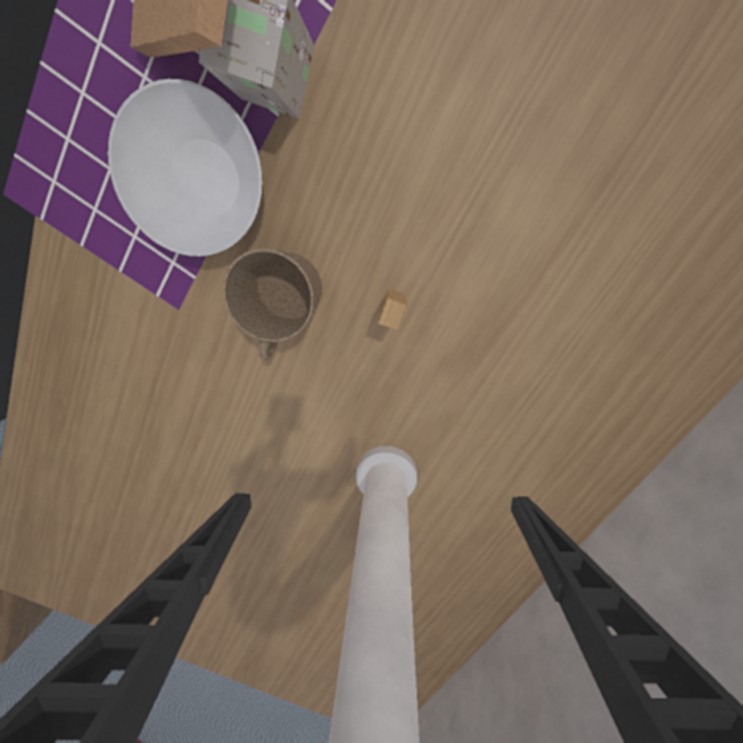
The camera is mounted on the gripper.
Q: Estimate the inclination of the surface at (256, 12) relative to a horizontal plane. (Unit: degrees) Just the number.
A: 0
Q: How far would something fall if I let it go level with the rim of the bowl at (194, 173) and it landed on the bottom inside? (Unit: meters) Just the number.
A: 0.042
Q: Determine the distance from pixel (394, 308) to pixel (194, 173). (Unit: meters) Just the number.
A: 0.286
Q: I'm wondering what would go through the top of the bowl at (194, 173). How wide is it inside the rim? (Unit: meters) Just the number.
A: 0.161
